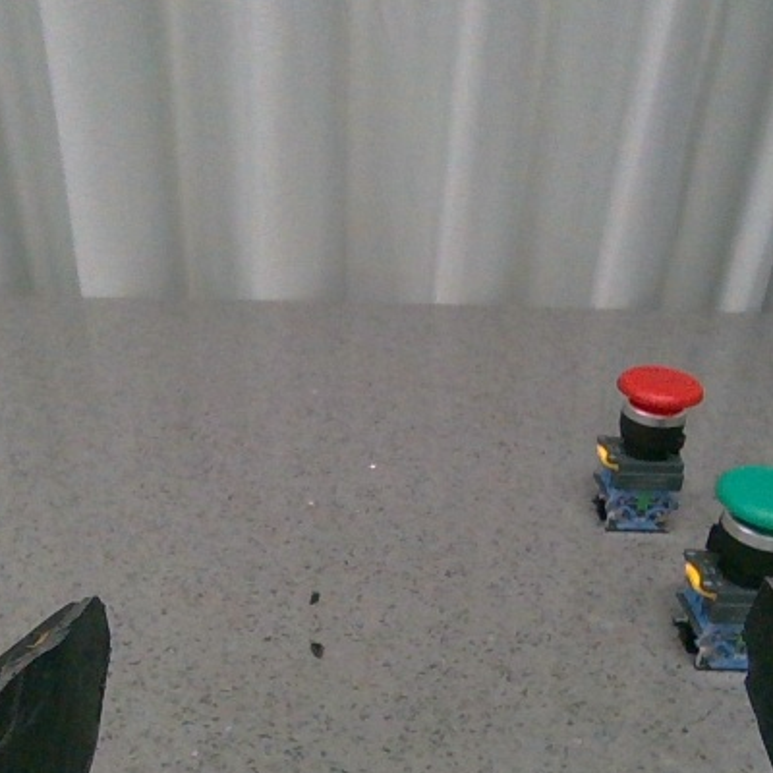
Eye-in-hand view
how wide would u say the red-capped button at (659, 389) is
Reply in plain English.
3.6 centimetres wide.

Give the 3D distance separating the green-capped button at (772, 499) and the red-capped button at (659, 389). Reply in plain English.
It comes to 9.3 centimetres.

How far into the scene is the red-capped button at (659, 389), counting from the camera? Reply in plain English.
35.3 centimetres, roughly.

